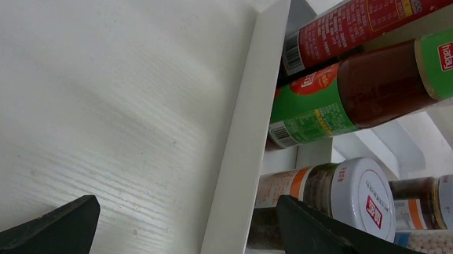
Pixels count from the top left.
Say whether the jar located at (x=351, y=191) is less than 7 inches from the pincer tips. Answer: yep
